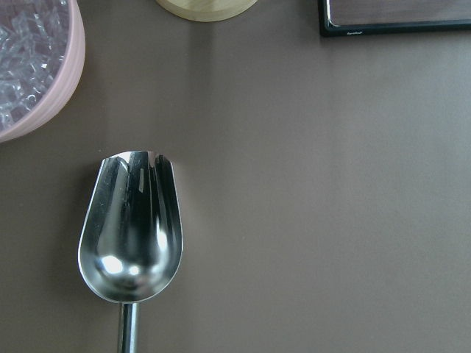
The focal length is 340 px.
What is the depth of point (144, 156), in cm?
35.2
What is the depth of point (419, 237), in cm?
36.8
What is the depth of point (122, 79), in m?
0.361
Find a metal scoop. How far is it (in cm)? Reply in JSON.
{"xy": [130, 235], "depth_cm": 33.4}
